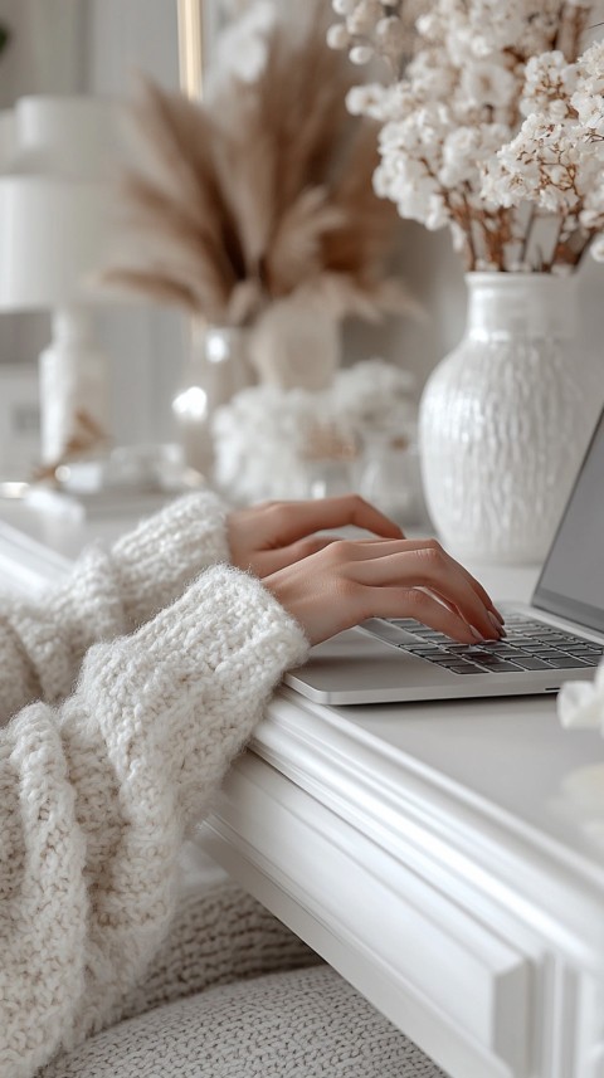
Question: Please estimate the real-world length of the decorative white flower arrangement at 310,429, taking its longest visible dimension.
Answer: 0.8 ft, roughly.

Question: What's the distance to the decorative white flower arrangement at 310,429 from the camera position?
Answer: It's 7.1 ft away.

